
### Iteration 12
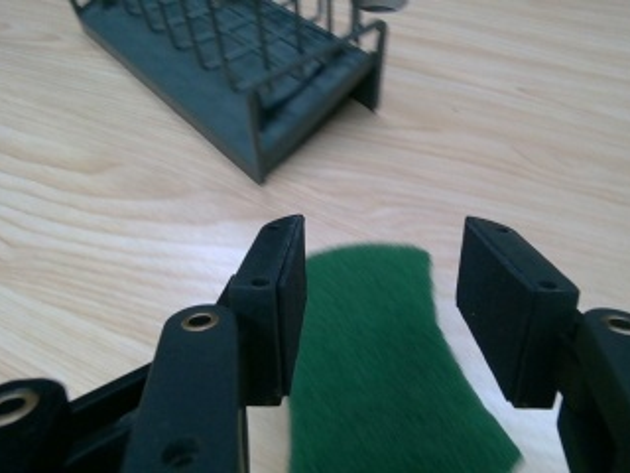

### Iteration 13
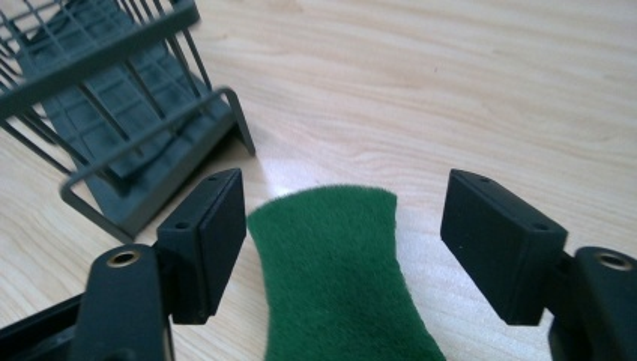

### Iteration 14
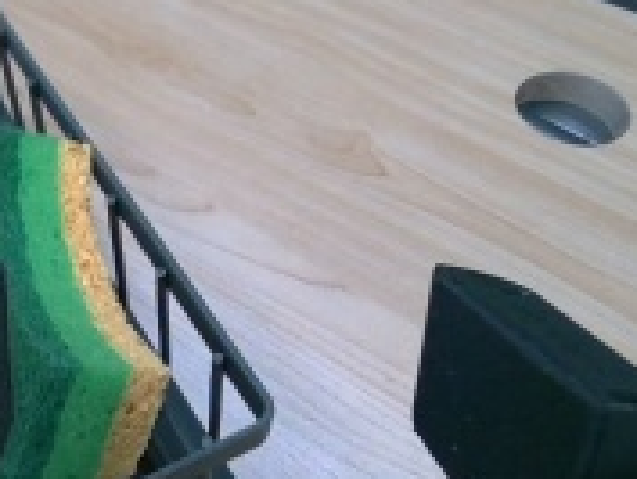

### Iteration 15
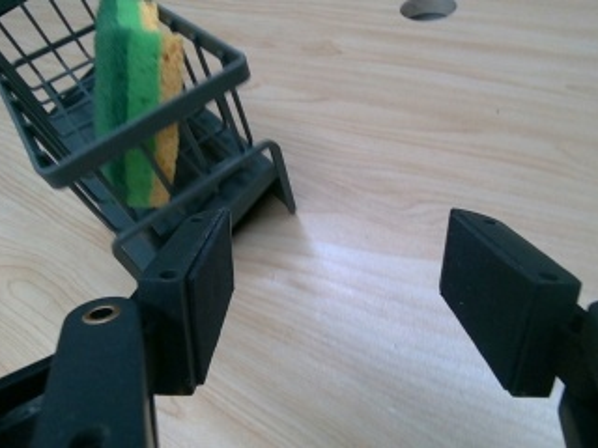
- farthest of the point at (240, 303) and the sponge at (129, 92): the point at (240, 303)
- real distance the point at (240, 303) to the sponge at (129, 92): 12 cm
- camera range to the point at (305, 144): 28 cm
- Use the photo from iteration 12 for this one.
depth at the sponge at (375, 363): 15 cm
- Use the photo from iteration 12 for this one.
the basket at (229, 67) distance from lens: 26 cm
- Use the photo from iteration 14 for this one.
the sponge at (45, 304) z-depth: 15 cm
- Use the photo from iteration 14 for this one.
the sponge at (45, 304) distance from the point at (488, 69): 30 cm
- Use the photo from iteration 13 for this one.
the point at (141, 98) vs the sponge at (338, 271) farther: the point at (141, 98)
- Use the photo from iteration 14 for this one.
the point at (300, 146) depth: 36 cm
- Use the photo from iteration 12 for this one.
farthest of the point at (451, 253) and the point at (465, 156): the point at (465, 156)
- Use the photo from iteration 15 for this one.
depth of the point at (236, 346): 20 cm
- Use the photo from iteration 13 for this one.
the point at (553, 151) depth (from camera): 20 cm
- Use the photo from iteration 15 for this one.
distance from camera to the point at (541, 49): 30 cm
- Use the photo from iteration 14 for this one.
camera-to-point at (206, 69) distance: 39 cm
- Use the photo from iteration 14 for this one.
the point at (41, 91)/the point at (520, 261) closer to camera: the point at (41, 91)
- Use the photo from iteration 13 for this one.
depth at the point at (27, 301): 17 cm
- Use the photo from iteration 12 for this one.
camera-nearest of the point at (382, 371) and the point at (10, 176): the point at (382, 371)
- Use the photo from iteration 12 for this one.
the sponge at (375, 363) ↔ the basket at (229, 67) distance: 19 cm
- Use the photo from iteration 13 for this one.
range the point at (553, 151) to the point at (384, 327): 16 cm
